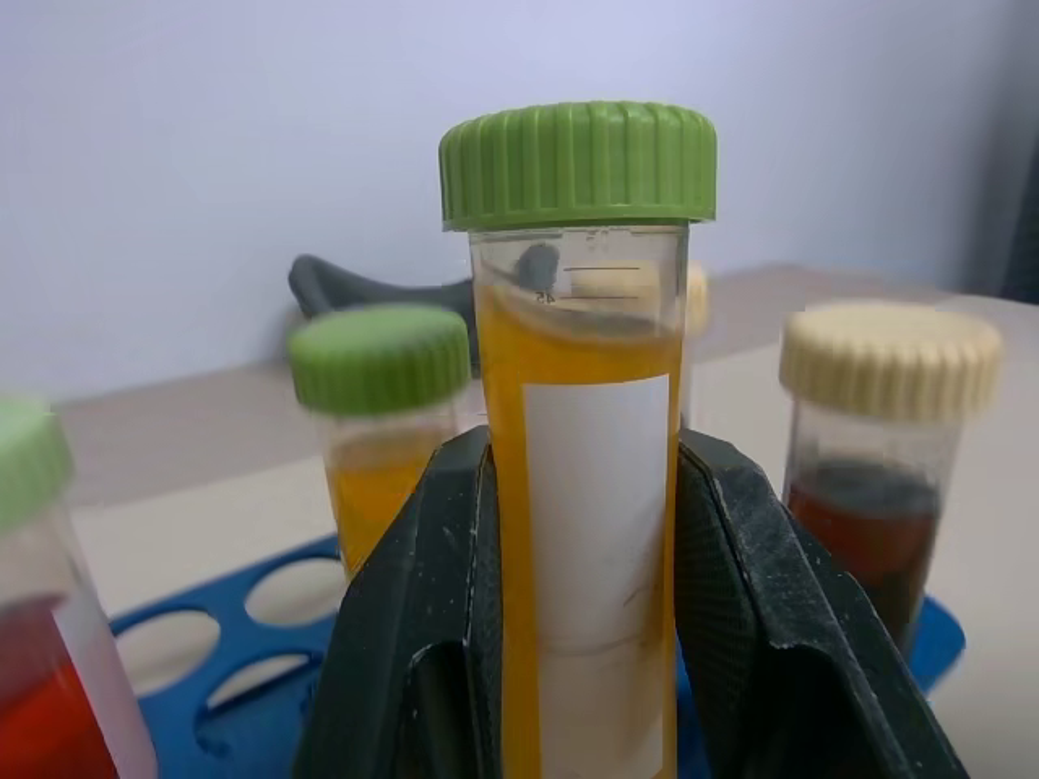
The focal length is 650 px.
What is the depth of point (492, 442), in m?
0.085
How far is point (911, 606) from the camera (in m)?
0.125
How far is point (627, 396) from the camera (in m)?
0.076
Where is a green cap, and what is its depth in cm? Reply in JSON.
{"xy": [569, 163], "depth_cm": 6.8}
